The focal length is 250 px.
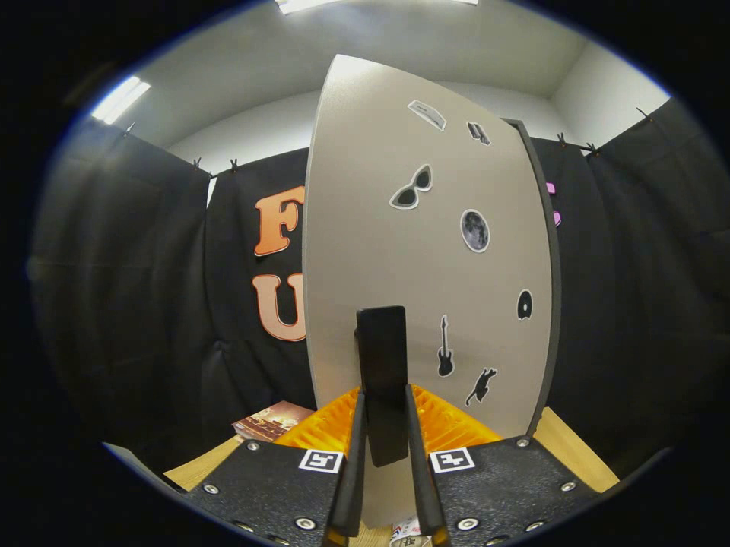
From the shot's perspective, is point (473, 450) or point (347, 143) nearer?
point (473, 450)

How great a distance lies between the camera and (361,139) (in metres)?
0.15

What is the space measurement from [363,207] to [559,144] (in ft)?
4.08

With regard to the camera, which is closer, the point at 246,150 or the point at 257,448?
the point at 257,448

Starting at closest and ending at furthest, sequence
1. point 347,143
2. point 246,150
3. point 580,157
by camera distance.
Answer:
point 347,143, point 580,157, point 246,150

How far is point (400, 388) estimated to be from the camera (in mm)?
127

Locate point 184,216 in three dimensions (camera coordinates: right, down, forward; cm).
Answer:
(-85.2, -31.3, 90.8)

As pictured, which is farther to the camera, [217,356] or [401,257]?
[217,356]

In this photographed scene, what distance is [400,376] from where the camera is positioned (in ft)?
0.42

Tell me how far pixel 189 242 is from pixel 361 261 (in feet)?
3.74

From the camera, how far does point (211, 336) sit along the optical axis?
92.7 cm

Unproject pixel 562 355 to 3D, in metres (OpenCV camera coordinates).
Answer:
(0.763, 0.364, 0.696)

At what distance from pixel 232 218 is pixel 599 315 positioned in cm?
170.0

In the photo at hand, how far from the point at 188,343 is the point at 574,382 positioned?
1635 millimetres

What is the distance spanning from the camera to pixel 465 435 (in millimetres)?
73

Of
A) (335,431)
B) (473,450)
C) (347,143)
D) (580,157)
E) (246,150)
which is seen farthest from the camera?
(246,150)

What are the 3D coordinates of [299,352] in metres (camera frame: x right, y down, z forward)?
(-0.270, 0.359, 0.927)

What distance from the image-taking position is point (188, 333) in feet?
2.75

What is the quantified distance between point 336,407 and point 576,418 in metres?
1.27

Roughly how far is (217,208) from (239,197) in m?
0.13

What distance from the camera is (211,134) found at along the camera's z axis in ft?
4.63

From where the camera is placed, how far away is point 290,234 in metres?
0.97

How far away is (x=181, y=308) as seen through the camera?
0.84 meters
